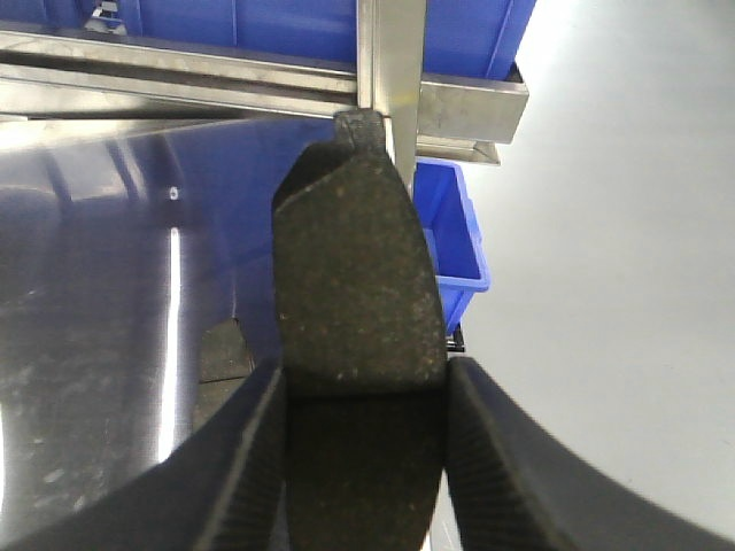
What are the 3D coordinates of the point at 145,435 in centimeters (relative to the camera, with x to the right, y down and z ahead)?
(-13.4, 10.8, 34.5)

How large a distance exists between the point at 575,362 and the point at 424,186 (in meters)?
0.55

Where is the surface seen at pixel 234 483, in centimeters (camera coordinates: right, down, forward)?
(-1.7, 2.9, 7.4)

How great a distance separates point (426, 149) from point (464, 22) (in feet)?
0.49

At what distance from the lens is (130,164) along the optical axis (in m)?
0.53

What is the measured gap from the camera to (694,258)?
158.8 centimetres

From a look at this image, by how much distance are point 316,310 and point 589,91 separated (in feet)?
7.75

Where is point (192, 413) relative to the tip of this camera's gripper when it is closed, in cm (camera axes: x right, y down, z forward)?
(-10.8, 6.7, 23.2)

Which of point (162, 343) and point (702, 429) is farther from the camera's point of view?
point (702, 429)

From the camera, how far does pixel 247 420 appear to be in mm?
89

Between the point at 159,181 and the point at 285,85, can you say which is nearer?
the point at 159,181

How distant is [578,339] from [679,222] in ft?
1.93

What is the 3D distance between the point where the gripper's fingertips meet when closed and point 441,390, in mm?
16

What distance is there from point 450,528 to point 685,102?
7.459 ft

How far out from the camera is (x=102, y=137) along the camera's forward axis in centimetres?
56.0

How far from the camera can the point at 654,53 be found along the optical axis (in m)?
2.44

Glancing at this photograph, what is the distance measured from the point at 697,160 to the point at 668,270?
1.902ft

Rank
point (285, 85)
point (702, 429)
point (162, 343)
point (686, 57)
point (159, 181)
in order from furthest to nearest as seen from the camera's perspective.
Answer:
point (686, 57), point (702, 429), point (285, 85), point (159, 181), point (162, 343)

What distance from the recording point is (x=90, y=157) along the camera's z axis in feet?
1.76

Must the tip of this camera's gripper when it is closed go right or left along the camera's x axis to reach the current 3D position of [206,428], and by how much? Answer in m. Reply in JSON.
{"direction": "left", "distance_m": 0.024}

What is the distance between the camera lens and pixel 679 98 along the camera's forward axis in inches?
86.16

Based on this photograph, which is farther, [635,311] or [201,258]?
[635,311]

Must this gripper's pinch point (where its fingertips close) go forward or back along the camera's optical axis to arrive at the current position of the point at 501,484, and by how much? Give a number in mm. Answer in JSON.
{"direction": "back", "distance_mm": 40}

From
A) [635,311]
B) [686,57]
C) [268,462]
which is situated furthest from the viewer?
[686,57]

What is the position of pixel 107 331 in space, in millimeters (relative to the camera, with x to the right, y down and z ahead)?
(-181, 52, 398)

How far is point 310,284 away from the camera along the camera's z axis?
11.5 cm

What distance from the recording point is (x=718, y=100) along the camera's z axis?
218.9 cm
